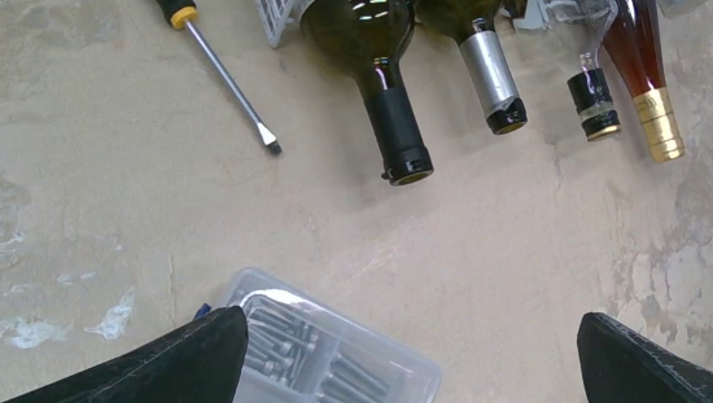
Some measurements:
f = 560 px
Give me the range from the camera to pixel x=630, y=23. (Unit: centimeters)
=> Roughly 46.6 cm.
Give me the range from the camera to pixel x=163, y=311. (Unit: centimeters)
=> Roughly 32.9 cm.
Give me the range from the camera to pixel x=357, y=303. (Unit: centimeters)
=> Roughly 36.9 cm.
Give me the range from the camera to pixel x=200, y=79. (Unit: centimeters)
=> Roughly 37.5 cm.
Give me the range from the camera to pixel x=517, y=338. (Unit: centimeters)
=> Roughly 40.1 cm.
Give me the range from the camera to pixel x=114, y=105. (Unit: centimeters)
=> Roughly 35.3 cm.
